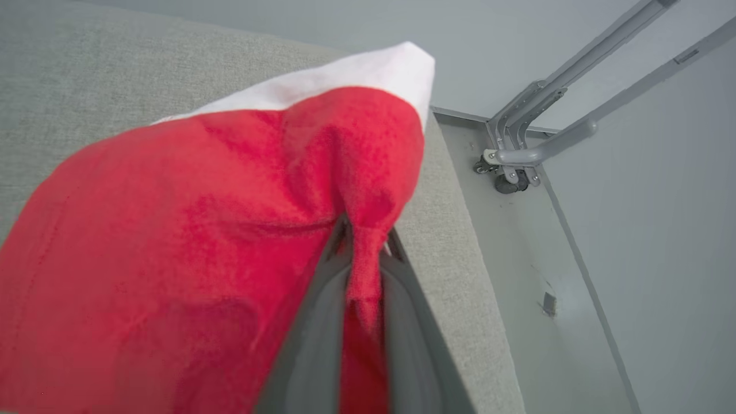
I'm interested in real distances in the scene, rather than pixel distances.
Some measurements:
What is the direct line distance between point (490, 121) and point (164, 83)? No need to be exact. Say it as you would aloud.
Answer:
seven hundred fifty-eight millimetres
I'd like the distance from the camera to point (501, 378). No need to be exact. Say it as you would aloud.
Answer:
one hundred eighty-six millimetres
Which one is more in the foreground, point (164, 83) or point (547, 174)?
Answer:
point (164, 83)
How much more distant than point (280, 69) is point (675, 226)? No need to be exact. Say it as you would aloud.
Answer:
two hundred eighty millimetres
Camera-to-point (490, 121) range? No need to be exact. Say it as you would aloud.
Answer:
seven hundred fifty-five millimetres
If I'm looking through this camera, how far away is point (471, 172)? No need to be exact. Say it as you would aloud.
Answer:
seven hundred three millimetres
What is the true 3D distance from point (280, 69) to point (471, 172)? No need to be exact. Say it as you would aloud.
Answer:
five hundred eighty-seven millimetres
